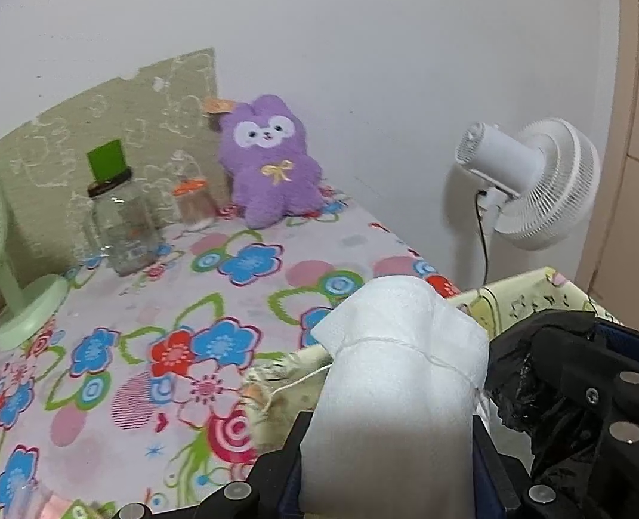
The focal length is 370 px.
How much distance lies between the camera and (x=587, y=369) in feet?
0.267

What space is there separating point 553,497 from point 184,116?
0.651 m

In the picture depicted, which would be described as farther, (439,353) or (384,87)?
(384,87)

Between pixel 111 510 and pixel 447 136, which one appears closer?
pixel 111 510

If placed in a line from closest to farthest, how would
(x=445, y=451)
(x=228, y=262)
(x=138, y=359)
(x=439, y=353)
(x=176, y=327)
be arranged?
(x=445, y=451) → (x=439, y=353) → (x=138, y=359) → (x=176, y=327) → (x=228, y=262)

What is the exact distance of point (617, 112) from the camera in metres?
0.764

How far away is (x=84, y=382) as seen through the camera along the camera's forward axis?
32.0 centimetres

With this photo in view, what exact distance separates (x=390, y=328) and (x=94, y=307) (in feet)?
1.556

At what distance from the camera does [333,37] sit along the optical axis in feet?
1.886

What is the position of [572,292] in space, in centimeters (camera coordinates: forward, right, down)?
(18.1, 14.9, 1.4)

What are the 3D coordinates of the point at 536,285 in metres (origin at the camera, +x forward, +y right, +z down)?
(0.198, 0.133, 0.012)

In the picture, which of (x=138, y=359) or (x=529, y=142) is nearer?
(x=138, y=359)

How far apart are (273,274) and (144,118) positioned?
0.376 meters

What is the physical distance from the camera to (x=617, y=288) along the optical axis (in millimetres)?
924

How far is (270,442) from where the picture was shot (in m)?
0.134

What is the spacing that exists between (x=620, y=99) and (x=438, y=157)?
650mm

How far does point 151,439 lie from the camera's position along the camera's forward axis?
0.251m

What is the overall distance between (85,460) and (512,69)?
3.296ft

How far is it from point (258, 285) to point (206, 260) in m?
0.116

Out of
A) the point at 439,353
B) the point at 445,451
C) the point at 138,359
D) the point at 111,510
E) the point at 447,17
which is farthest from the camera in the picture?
the point at 447,17

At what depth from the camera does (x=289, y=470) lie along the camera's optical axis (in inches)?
3.16

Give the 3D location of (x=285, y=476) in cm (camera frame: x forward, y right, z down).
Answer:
(7.8, -1.0, 5.1)

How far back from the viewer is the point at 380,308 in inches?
4.72
